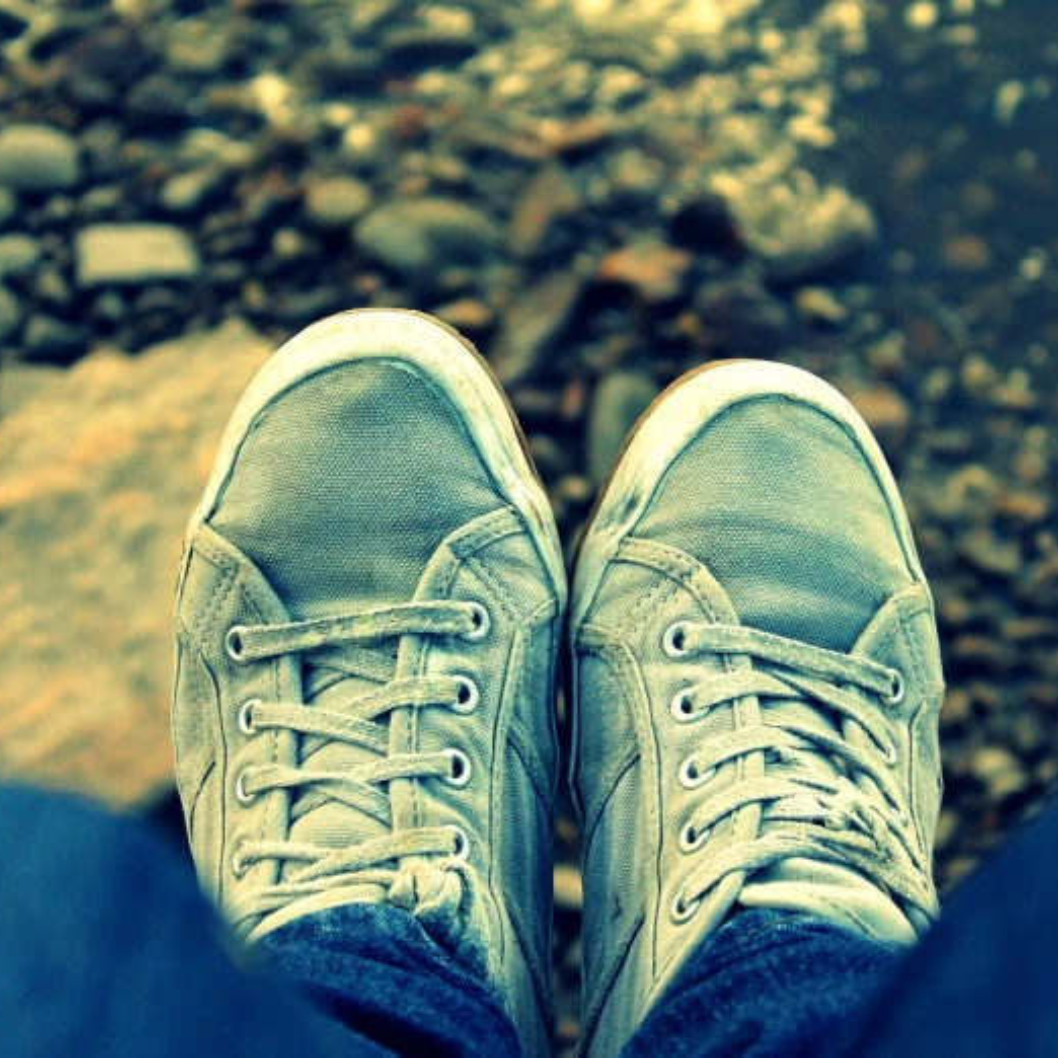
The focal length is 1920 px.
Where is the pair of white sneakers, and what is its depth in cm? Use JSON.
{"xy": [471, 633], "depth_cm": 54.6}
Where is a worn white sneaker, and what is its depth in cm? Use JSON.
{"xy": [373, 651], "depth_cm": 54.5}
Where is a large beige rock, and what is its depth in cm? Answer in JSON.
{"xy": [65, 566], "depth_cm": 62.4}
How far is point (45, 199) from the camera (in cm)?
68.8
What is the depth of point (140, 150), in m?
0.698
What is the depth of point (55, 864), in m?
0.377
